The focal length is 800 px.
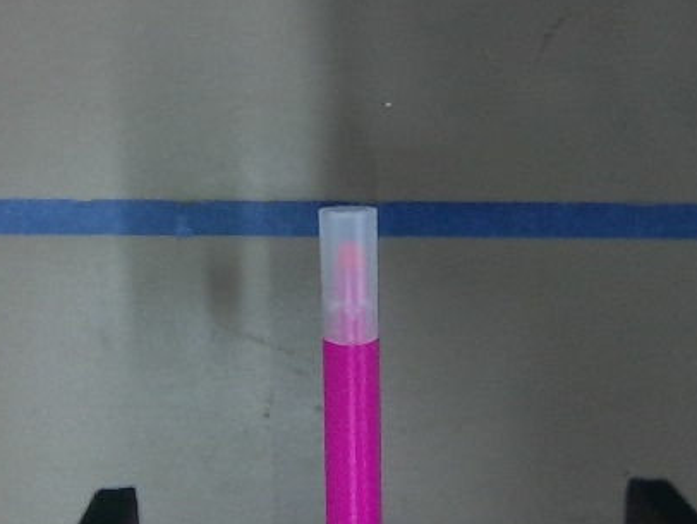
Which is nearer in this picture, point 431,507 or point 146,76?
point 146,76

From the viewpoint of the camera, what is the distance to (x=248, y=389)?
0.732 feet

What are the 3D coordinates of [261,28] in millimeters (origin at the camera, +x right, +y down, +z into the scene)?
(-23, -61, 206)

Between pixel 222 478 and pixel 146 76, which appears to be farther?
pixel 222 478

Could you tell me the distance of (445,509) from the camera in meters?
0.231

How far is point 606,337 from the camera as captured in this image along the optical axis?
22.3 centimetres

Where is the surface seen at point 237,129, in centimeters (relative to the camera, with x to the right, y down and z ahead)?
(-3.0, -3.5, 21.0)

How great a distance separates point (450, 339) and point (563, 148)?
6.0 cm

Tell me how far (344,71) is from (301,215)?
0.040 meters

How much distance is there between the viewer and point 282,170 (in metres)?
0.213

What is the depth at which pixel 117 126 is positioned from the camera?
209 millimetres

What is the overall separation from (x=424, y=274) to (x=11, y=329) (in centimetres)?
11.5

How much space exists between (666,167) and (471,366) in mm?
75

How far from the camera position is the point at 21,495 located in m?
0.226

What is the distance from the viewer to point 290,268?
0.714 feet

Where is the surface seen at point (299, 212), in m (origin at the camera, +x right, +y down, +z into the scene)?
(-0.013, -0.014, 0.215)

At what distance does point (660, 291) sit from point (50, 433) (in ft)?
0.568

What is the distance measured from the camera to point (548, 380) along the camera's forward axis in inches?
8.86

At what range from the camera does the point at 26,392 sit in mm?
221

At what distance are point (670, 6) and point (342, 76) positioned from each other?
0.287 ft
